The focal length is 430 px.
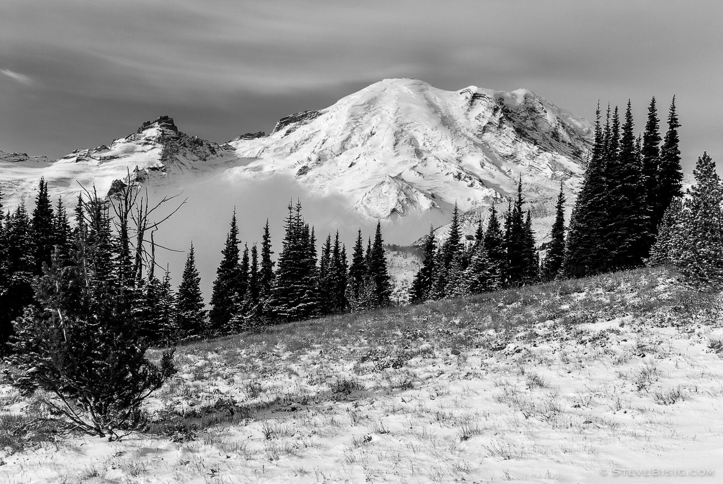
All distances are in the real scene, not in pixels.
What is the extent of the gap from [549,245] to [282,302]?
42126 millimetres

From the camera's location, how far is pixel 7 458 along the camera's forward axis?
24.6ft

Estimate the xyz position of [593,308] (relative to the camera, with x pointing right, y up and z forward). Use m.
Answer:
(9.75, -2.79, 17.98)

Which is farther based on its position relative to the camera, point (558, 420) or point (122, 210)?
point (122, 210)

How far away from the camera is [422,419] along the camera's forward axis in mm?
8633

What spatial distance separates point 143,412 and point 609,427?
1009cm

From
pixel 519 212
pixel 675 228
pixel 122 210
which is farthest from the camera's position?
pixel 519 212

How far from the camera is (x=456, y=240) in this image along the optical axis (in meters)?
63.2

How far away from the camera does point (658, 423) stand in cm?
716

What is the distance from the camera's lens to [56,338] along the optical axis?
766 cm

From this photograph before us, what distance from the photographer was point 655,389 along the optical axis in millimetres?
8664

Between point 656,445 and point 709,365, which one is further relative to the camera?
point 709,365

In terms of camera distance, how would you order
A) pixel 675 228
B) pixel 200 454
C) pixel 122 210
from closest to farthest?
pixel 200 454 → pixel 122 210 → pixel 675 228

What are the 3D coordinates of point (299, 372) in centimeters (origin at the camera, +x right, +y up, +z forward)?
(-213, -449, 1475)

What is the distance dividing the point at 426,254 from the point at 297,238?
92.6 ft

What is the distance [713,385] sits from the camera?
8.47 meters

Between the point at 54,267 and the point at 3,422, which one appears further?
the point at 3,422

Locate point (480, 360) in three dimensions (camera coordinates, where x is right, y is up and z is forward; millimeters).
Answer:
(3663, -3672, 13258)

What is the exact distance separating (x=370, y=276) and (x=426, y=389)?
54.3 meters

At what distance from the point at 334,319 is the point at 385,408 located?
20988mm

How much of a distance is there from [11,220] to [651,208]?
174ft

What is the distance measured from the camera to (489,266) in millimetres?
45562

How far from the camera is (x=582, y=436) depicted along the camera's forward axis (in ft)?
23.0
